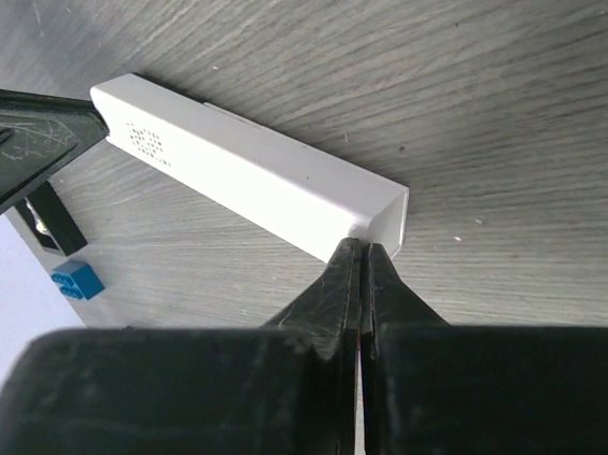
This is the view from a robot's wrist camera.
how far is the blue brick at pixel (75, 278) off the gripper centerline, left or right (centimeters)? 28.5 centimetres to the left
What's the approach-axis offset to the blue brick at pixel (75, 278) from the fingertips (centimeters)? approx. 14.2 centimetres
